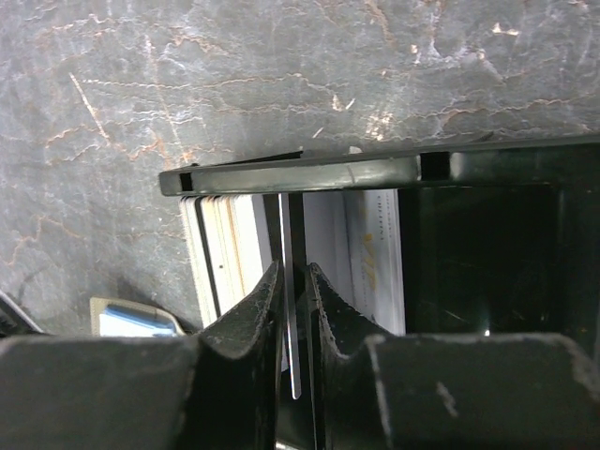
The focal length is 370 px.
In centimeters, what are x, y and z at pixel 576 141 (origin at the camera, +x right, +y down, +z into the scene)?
(5.7, -1.7, 7.4)

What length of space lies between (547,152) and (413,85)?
3.78 inches

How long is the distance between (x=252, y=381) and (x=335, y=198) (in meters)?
0.12

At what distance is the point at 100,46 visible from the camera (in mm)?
265

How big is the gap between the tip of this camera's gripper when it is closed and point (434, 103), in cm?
9.4

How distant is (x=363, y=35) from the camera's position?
0.17 m

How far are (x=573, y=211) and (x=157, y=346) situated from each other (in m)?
0.09

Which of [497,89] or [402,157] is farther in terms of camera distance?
[497,89]

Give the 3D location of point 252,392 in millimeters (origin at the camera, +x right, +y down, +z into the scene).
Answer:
(-6, 24, 52)

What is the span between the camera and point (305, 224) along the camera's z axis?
154 millimetres

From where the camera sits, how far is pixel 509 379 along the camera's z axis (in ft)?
0.10

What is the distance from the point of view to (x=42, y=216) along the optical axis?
15.20 inches

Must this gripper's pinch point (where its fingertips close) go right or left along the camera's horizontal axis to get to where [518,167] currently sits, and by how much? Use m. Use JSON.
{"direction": "right", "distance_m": 0.050}

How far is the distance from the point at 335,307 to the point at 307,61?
0.447 ft

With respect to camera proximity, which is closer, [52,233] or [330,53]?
[330,53]

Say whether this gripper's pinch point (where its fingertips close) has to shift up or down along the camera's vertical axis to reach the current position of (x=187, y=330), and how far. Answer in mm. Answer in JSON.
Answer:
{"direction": "down", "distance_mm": 67}

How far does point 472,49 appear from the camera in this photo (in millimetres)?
145

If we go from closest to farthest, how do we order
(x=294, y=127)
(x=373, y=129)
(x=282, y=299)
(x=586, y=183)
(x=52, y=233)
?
1. (x=586, y=183)
2. (x=282, y=299)
3. (x=373, y=129)
4. (x=294, y=127)
5. (x=52, y=233)

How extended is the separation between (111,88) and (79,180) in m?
0.10

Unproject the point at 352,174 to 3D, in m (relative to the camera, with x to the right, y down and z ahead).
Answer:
(0.015, -0.014, 0.102)

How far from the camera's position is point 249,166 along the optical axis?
0.12 meters

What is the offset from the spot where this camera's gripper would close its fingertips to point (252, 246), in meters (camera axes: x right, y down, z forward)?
(-0.018, -0.009, 0.012)

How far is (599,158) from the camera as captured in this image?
7.2cm

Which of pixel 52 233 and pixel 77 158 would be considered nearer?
pixel 77 158

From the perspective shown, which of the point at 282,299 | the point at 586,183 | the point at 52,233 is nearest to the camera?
the point at 586,183

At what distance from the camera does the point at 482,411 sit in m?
0.03

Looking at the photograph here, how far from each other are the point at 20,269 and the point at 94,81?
0.31 m
